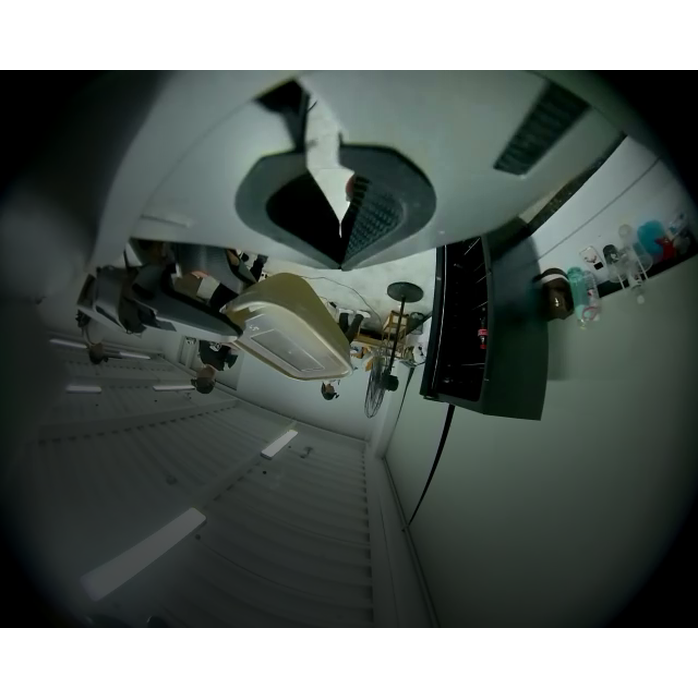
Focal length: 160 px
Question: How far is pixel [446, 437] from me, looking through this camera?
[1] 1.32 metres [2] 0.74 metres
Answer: 1

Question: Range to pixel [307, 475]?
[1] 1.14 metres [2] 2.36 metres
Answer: 2

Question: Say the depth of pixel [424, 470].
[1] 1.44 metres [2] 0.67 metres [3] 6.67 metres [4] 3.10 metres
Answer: 1

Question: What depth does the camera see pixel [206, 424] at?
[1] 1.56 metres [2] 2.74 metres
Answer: 2

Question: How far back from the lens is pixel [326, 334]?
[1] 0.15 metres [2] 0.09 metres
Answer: 1

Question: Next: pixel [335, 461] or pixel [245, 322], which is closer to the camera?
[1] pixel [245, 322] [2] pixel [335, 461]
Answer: 1

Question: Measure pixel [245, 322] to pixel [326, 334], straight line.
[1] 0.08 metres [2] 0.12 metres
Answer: 1

